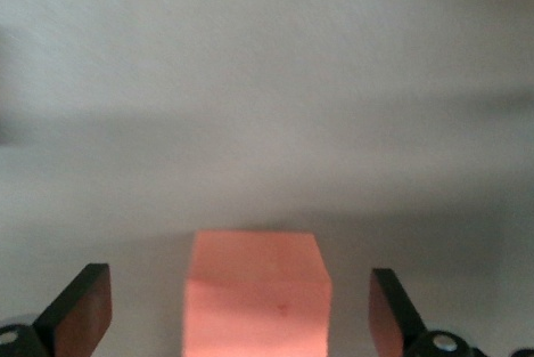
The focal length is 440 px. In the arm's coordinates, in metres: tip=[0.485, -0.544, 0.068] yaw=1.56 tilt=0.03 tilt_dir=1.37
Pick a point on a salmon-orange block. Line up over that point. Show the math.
Salmon-orange block: pixel (255, 313)
Spot straight below the gripper: (242, 267)
Gap right in the image ≈ 0.005 m
Gap up in the image ≈ -0.015 m
Image right, in the arm's axes = (cos(yaw), sin(yaw)) = (cos(1.56), sin(1.56)) = (0.011, 1.000)
Image up, in the arm's axes = (-sin(yaw), cos(yaw)) = (-1.000, 0.011)
Move = gap right * image right + gap up * image up = 0.005 * (0.011, 1.000) + (-0.015) * (-1.000, 0.011) = (0.015, 0.005) m
New position = tip + move = (0.485, -0.544) + (0.015, 0.005) = (0.500, -0.539) m
Length of the move = sqrt(0.015^2 + 0.005^2) = 0.016 m
Lined up already (within 0.02 m)? 0.016 < 0.02, so yes
